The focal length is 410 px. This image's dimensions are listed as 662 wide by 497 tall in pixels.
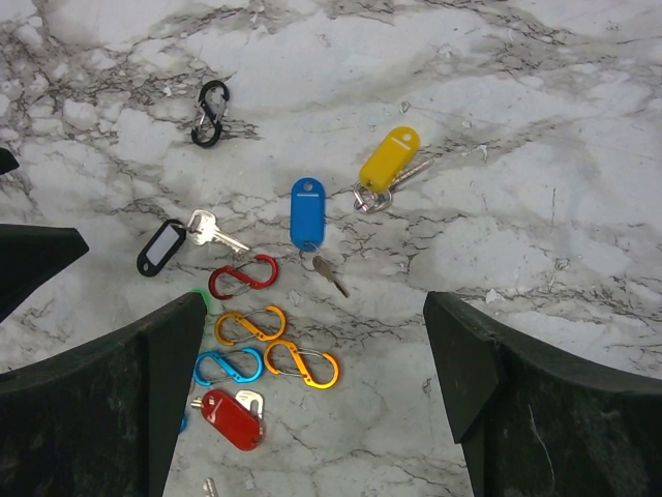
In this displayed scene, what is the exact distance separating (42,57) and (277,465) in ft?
1.268

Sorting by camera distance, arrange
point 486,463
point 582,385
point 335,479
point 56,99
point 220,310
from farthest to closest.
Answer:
point 56,99
point 220,310
point 335,479
point 486,463
point 582,385

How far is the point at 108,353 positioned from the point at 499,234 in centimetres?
21.8

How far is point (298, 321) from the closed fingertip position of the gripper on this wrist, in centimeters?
12.1

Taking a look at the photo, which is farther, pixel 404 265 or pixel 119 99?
pixel 119 99

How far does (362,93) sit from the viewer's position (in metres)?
0.276

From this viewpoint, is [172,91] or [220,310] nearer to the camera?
[220,310]

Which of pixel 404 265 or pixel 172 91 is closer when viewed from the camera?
pixel 404 265

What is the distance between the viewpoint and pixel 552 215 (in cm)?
23.8

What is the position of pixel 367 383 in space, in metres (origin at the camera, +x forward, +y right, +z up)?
(0.251, 0.021, -0.082)

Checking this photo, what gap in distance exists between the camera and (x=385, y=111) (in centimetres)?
27.1

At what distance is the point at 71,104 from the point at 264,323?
0.251 m

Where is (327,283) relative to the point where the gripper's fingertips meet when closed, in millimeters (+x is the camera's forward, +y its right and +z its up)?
(116, 3, -3)

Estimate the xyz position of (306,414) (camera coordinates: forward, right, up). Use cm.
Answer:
(25.7, -1.7, -10.4)

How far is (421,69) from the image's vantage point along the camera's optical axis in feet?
0.880

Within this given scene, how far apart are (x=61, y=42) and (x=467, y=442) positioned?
0.429 meters

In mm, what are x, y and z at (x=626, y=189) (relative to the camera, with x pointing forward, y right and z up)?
(230, 168, 35)

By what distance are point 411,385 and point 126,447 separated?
0.601 ft

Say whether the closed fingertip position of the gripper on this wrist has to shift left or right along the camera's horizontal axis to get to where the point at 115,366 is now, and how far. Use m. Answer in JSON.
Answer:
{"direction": "left", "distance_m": 0.040}

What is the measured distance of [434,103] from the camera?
0.263 metres

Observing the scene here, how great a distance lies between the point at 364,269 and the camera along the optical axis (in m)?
0.260

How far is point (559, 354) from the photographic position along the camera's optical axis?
8.7cm

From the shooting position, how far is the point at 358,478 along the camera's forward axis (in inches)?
9.62

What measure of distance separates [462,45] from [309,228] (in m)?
0.156

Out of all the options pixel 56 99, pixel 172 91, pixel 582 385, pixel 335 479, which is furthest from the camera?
pixel 56 99

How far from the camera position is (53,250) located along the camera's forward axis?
0.183 meters

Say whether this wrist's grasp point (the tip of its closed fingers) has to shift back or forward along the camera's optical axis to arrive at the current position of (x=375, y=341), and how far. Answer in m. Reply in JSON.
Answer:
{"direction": "forward", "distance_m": 0.104}
